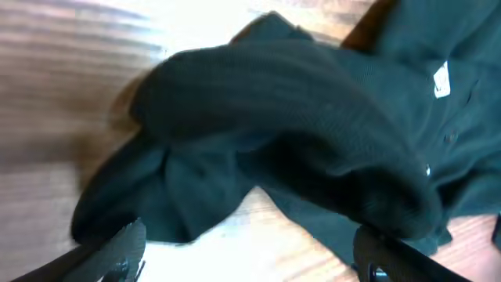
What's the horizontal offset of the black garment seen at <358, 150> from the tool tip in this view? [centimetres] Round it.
right by 4 centimeters
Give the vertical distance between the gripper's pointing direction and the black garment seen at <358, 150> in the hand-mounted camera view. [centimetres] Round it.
up by 3 centimeters
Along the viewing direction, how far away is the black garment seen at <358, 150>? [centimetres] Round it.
9 centimeters
